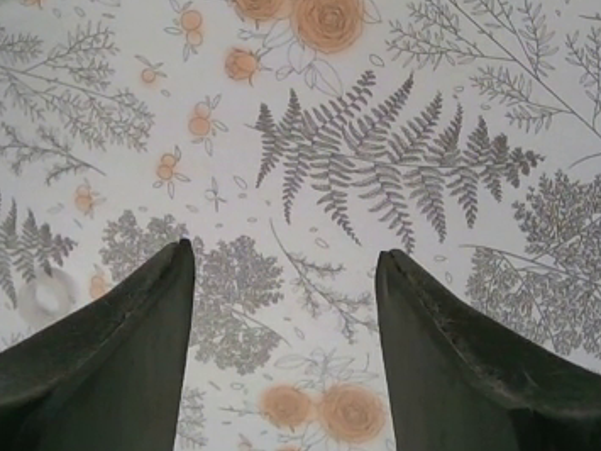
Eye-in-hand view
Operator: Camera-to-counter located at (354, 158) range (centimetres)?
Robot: 37.6 cm
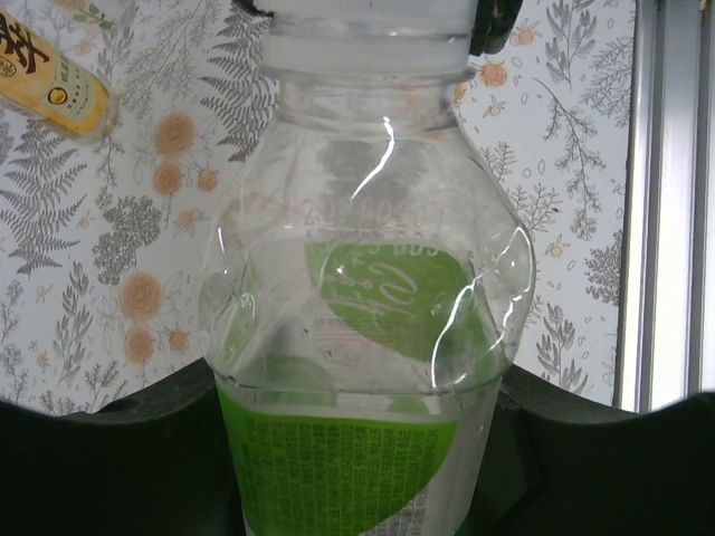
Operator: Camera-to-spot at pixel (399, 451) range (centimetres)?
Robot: 6.8 cm
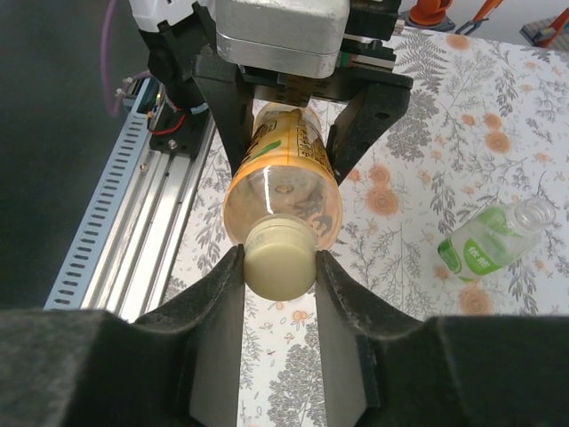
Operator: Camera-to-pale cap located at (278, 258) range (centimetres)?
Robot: 13.3 cm
